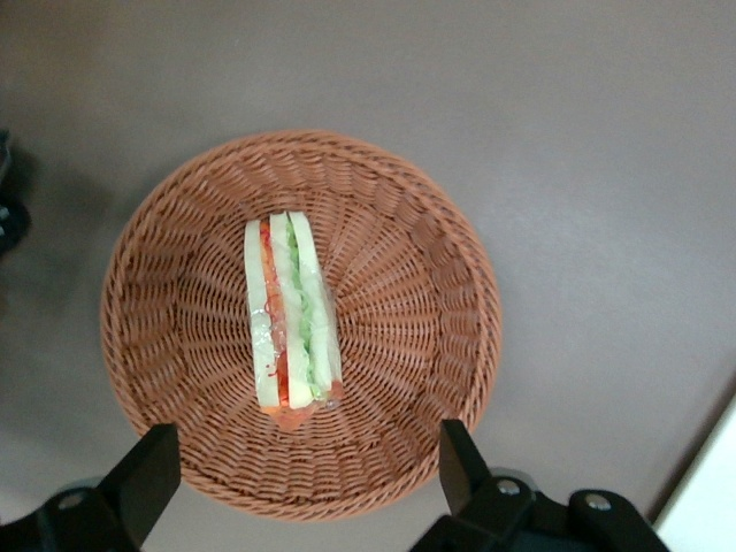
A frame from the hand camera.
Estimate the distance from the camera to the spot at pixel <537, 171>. 36.1 cm.
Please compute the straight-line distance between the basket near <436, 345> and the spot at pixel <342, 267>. 10.2 cm.
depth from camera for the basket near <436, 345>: 37.2 cm.
